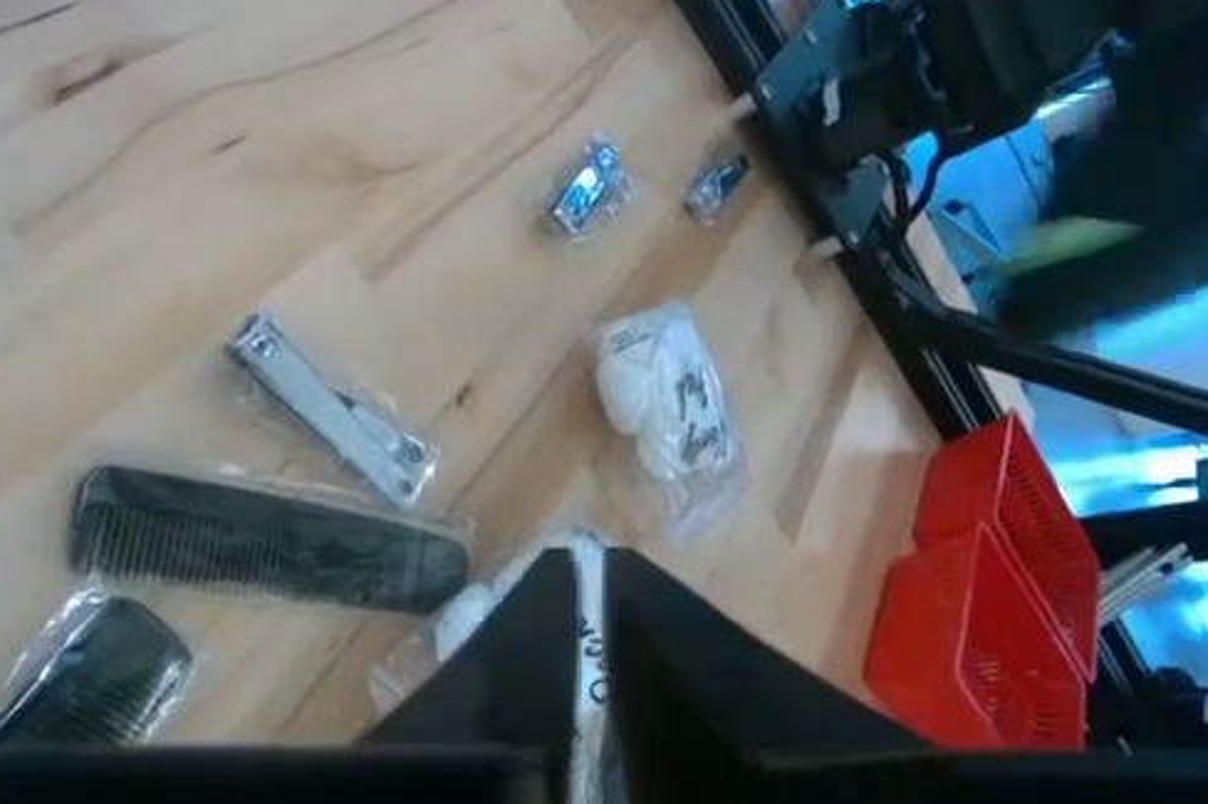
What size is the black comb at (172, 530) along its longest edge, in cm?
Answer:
12.5 cm
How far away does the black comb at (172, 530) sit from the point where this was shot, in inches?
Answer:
8.8 in
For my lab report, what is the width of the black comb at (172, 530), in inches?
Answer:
1.2 in
